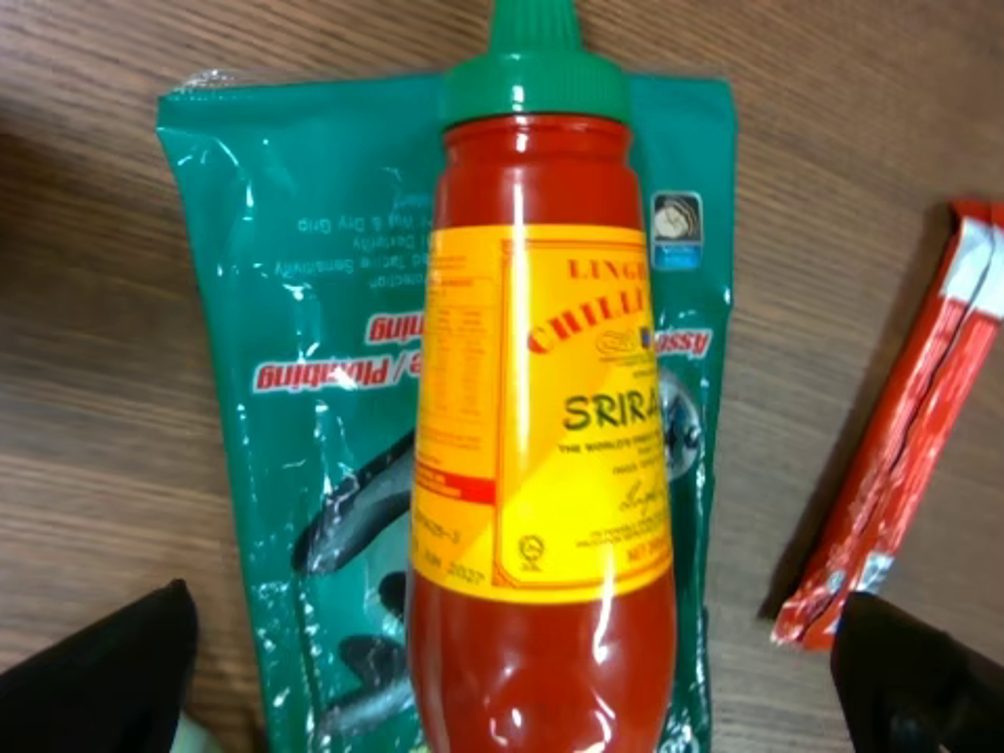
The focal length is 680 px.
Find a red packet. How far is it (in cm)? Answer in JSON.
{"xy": [996, 237], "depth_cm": 20.4}
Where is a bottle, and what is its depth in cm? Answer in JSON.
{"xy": [542, 582], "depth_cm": 12.9}
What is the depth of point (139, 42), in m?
0.15
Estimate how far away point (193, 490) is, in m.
0.17
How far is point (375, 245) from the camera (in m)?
0.15
